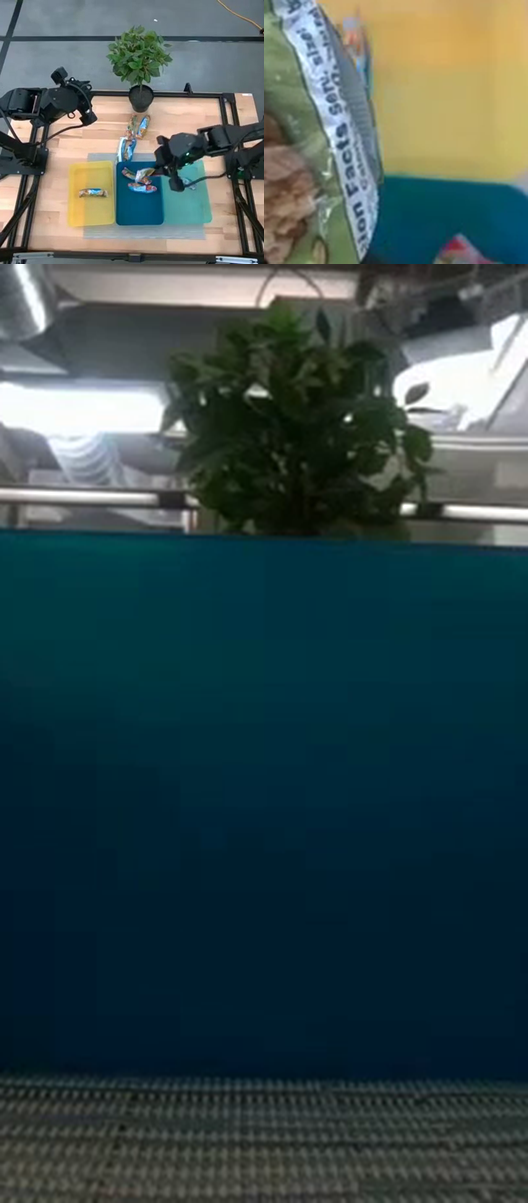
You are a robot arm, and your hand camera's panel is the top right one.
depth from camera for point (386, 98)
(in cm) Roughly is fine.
About 44 centimeters.

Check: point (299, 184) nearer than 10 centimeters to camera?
yes

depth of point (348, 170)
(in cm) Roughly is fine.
It's about 8 centimeters away.

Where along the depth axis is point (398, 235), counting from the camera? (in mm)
375 millimeters or so.

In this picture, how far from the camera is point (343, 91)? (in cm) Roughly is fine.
Maybe 9 centimeters.

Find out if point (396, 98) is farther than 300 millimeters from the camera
yes

